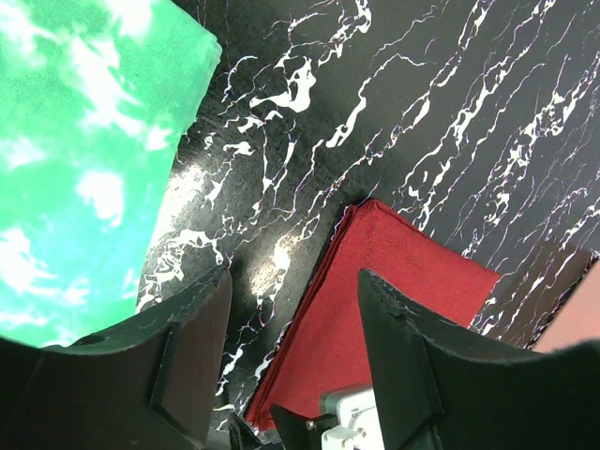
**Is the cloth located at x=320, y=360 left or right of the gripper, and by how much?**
Looks like 0.021 m to the right.

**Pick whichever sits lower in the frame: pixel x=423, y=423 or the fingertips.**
Pixel x=423, y=423 is lower in the frame.

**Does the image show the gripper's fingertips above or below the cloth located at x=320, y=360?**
The gripper's fingertips appear above the cloth located at x=320, y=360 in the image.

